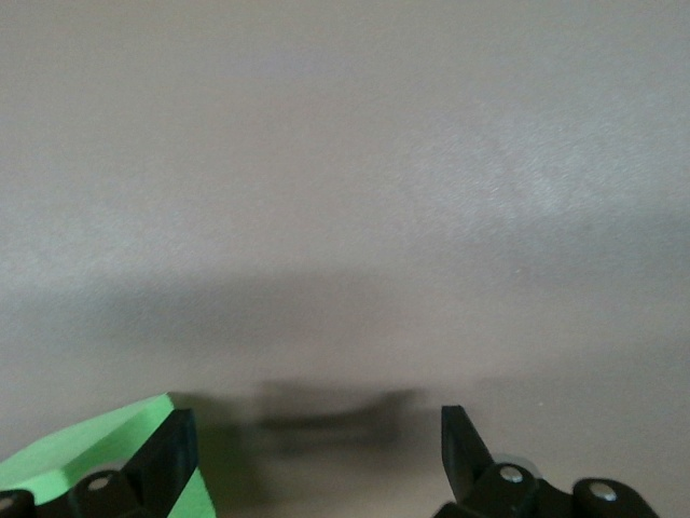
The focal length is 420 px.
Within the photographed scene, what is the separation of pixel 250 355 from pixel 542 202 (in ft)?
0.454

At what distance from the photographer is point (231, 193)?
0.177 meters

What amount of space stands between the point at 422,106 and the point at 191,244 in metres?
0.113

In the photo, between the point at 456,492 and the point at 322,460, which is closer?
the point at 456,492

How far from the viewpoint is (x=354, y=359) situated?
0.582 feet

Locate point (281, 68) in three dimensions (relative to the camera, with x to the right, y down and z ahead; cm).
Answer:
(-2.7, -8.1, 17.4)

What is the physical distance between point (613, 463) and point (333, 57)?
8.13 inches

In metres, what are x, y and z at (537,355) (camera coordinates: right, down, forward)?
(0.079, 0.040, 0.173)

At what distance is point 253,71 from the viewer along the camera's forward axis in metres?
0.175

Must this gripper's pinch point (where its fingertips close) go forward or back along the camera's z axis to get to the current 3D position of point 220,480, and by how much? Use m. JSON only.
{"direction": "forward", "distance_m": 0.019}

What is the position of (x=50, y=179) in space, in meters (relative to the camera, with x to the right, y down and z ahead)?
(-0.130, -0.035, 0.181)

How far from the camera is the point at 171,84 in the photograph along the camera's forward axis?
0.177 meters

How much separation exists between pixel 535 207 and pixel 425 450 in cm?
11.2

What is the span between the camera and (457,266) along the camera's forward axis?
174mm

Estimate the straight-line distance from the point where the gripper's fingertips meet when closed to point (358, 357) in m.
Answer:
0.028

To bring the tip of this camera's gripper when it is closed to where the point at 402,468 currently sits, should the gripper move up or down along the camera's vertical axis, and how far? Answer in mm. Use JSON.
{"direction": "down", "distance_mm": 30}

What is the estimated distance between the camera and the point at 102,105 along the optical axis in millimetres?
179

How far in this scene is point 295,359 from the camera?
0.179m

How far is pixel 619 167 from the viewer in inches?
6.64

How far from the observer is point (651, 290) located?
170 mm

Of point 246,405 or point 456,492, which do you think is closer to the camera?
point 456,492

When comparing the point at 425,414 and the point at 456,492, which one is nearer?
the point at 456,492

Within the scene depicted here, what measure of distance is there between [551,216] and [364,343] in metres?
0.093

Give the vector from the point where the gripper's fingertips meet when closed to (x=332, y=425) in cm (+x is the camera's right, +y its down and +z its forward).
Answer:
(0.4, 1.1, 1.5)

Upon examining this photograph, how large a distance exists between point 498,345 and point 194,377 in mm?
131
